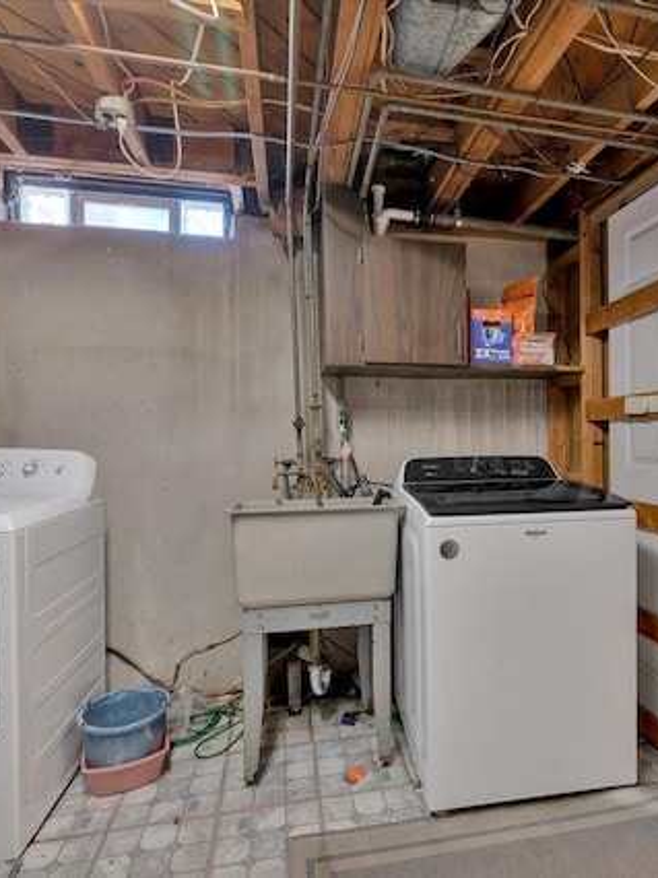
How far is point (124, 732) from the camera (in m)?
1.934
